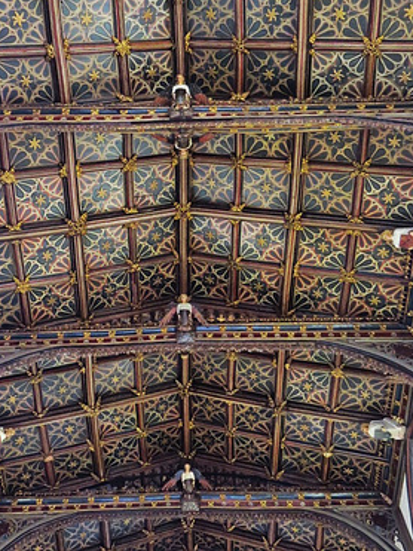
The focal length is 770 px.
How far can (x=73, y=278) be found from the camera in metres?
13.8

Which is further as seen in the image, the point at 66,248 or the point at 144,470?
the point at 144,470

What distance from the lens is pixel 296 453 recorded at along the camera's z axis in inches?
637

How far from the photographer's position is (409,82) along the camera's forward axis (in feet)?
39.0

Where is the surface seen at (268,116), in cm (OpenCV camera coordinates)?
(92, -239, 1170)

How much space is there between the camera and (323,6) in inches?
454

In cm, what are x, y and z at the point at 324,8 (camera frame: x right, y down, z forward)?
(175, -396, 1154)

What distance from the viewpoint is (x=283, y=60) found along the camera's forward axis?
1217 centimetres

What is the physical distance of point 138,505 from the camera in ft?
50.6

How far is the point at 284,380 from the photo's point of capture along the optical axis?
15085 mm

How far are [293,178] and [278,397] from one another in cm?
462

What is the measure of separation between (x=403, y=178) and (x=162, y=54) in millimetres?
4333

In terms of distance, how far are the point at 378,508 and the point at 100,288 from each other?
22.9ft

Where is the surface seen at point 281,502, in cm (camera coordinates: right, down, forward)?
(148, 449, 1543)

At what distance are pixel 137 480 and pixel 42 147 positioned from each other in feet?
26.0

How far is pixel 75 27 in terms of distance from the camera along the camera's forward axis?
11558mm

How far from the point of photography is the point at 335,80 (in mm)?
12178

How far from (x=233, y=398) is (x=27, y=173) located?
20.5 feet

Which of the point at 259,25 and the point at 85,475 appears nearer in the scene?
the point at 259,25

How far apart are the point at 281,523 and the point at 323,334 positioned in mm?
5555

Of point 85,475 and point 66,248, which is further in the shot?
point 85,475
